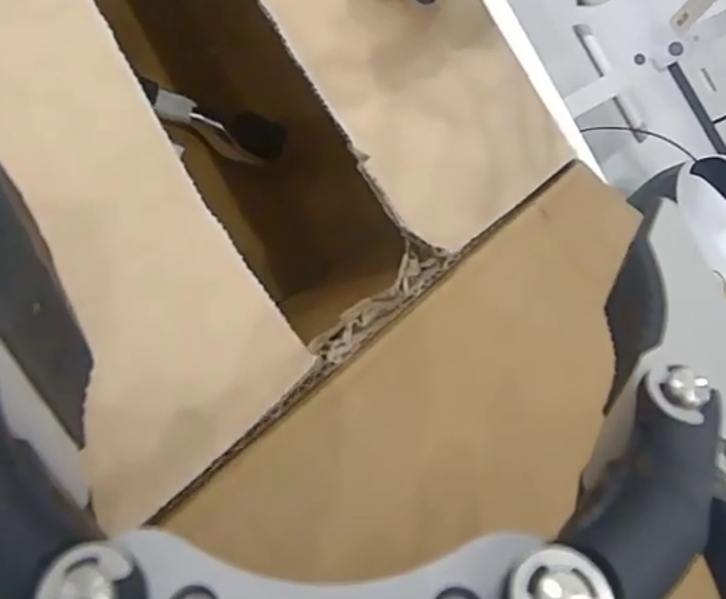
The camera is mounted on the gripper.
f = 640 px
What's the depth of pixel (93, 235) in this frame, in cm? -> Around 13.4 cm.
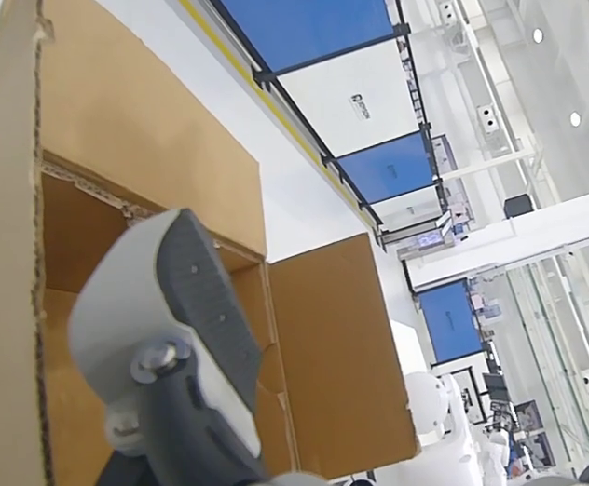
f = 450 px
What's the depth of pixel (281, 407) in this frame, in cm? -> Around 45.9 cm.
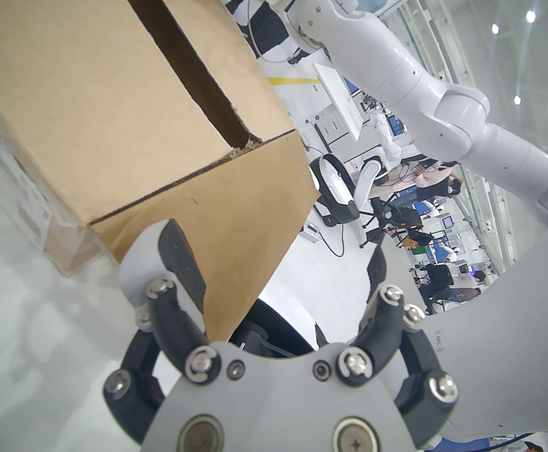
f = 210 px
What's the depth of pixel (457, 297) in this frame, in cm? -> Around 390.3 cm.
